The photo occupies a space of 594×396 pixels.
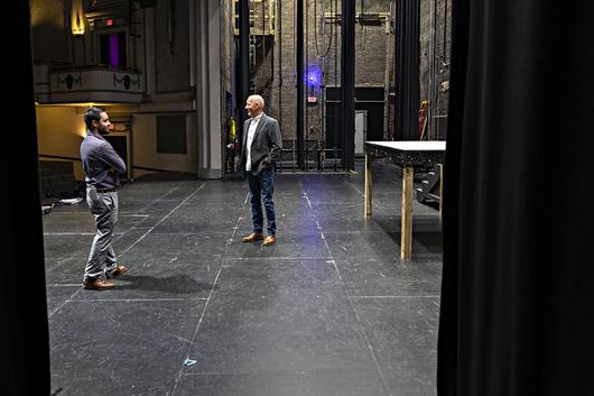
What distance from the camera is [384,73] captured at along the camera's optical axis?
63.1ft

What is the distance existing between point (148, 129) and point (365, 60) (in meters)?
9.20

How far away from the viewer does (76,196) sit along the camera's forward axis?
10384mm

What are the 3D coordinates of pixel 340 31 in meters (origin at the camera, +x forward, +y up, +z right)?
(18.59, 6.62, 1.71)

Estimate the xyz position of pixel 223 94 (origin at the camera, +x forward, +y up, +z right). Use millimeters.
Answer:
(13956, 3106, -2211)

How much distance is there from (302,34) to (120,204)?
7.90 m

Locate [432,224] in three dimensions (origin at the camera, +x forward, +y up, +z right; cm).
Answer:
(691, -38, 194)

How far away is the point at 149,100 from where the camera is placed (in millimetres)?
15619

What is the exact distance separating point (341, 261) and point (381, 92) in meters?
15.6

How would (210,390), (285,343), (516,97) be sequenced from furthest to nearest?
(285,343) > (210,390) > (516,97)

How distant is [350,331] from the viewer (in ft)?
11.2

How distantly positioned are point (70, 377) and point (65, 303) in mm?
1315

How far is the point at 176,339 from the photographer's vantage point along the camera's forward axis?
10.7 feet

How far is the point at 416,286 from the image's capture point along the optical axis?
4.36m

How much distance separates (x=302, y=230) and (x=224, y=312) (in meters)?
2.95

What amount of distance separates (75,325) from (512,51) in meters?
3.44

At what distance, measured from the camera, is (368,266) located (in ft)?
16.3

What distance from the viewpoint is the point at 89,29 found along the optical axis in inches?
642

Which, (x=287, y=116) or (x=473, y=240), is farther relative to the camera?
(x=287, y=116)

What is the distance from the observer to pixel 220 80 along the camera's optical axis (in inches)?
526

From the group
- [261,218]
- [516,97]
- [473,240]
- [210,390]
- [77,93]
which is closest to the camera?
[516,97]

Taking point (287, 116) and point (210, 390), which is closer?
point (210, 390)

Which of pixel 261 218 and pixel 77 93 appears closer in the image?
pixel 261 218
